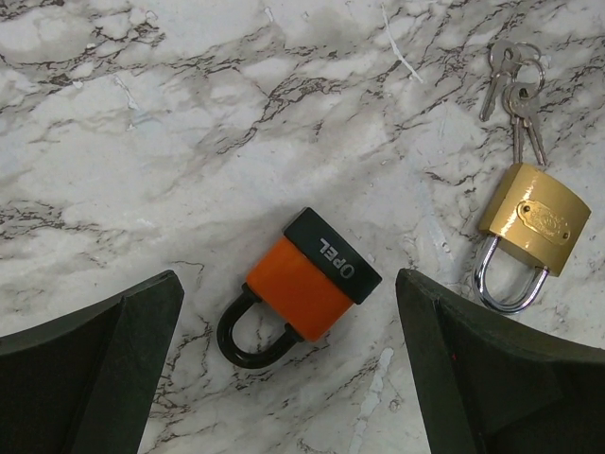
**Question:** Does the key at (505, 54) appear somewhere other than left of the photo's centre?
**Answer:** Yes.

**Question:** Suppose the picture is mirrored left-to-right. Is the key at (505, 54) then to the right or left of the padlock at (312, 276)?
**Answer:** Left.

